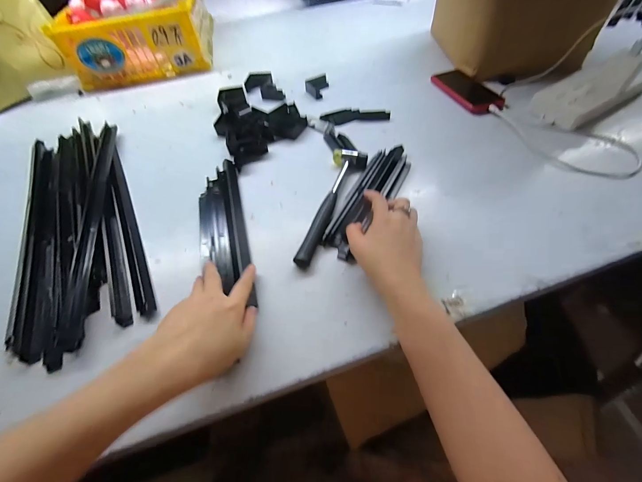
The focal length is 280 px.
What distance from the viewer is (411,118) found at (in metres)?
0.585

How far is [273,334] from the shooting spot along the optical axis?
1.090 ft

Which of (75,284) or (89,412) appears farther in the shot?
(75,284)

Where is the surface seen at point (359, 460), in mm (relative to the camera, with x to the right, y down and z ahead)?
(59, 332, 426)

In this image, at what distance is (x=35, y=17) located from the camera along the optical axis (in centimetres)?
74.6

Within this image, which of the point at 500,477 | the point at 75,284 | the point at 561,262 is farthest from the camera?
the point at 561,262

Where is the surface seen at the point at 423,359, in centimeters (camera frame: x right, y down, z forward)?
(10.8, 12.4, 29.5)

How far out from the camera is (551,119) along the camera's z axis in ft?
1.716

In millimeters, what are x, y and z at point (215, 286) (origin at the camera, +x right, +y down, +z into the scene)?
(-122, 52, 326)

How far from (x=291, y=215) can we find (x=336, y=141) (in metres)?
0.194

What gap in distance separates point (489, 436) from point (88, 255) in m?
0.526

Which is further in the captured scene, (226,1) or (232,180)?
(226,1)

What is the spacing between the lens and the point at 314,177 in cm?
48.9

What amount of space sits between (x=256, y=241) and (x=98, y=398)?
0.802 feet

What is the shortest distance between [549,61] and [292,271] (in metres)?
0.676

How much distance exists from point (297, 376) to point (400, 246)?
0.608 ft

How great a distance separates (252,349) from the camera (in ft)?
1.044

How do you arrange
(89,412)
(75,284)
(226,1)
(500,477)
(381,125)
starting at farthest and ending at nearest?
(226,1)
(381,125)
(75,284)
(500,477)
(89,412)

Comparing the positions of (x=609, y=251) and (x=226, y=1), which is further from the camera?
(x=226, y=1)

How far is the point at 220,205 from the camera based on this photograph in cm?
44.1

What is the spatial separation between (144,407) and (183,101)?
0.715 metres

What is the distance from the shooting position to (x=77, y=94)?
0.776m

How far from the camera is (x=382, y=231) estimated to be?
1.126 feet
